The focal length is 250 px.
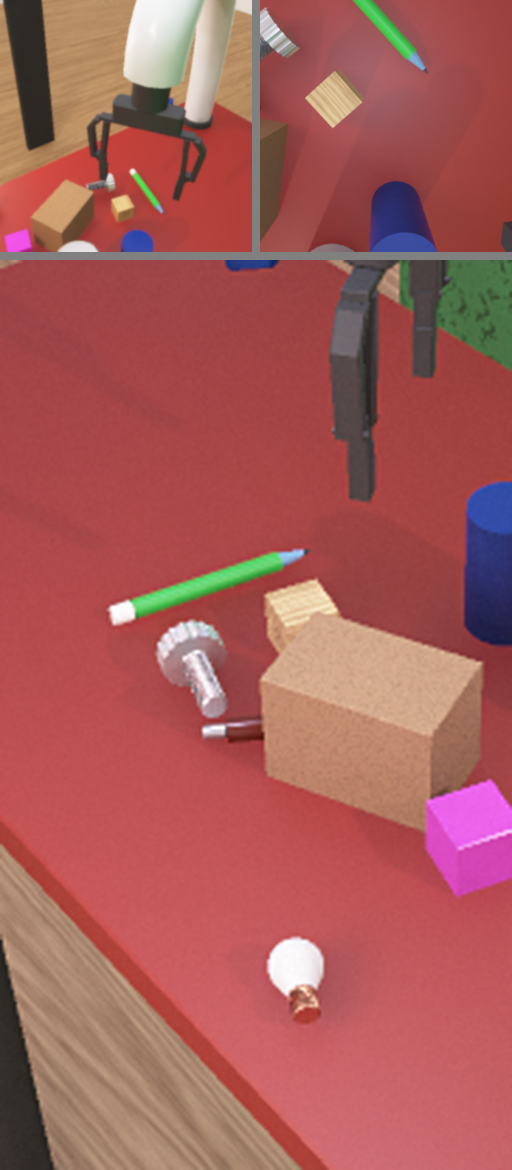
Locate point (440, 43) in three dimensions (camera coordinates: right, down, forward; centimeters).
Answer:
(4.8, -7.3, 22.8)

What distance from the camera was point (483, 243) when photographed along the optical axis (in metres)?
0.272

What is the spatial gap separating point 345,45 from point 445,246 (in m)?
0.228

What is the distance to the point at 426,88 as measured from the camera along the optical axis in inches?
9.30

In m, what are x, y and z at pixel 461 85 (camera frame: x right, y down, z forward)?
(0.069, -0.037, 0.237)

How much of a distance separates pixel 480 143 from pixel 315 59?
174 mm

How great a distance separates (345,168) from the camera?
9.85 inches

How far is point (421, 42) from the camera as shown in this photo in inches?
8.96

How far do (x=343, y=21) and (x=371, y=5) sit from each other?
0.096 feet

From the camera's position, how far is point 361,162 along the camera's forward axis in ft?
0.818

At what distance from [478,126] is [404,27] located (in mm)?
115

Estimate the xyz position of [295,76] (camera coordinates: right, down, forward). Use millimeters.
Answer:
(-83, -45, 230)

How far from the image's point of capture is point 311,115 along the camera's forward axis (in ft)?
0.781

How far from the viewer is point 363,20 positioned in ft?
0.729

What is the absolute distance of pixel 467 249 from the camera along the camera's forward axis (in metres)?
0.273

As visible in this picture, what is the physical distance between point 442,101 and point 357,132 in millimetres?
86

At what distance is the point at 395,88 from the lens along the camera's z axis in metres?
0.235
